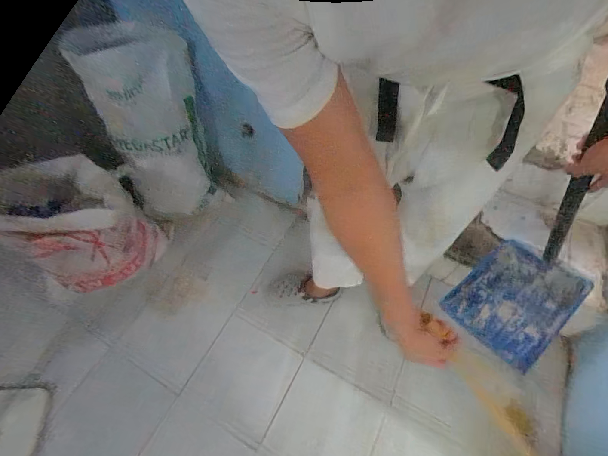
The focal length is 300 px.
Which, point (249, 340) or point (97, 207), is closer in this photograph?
point (97, 207)

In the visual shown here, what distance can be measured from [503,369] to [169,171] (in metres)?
1.294

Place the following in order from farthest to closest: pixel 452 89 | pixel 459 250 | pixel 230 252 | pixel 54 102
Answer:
1. pixel 230 252
2. pixel 459 250
3. pixel 54 102
4. pixel 452 89

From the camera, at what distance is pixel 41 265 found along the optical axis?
2.166 ft

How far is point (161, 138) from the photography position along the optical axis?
0.940 meters

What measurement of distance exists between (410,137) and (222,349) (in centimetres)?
87.6

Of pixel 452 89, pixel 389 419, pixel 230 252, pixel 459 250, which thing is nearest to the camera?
pixel 452 89

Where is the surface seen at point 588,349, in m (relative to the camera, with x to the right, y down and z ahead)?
(0.865, 0.370, 0.929)

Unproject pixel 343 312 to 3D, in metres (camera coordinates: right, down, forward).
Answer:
(0.141, 0.303, 1.093)

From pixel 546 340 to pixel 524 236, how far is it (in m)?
0.424

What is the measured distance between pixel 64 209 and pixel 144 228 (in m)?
0.351

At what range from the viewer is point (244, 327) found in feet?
3.467

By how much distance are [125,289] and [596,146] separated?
117.1cm

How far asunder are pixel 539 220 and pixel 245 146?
3.542 ft

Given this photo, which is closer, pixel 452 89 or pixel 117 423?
pixel 452 89

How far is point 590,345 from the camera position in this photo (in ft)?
3.046

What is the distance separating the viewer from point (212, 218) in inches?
47.82

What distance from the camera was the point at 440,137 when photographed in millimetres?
472

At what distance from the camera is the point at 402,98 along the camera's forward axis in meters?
0.462

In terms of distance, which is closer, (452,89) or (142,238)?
(452,89)

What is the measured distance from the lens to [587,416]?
33.62 inches

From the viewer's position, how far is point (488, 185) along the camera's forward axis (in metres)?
0.551

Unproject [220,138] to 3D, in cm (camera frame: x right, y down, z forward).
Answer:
(-29.7, -32.0, 108.9)
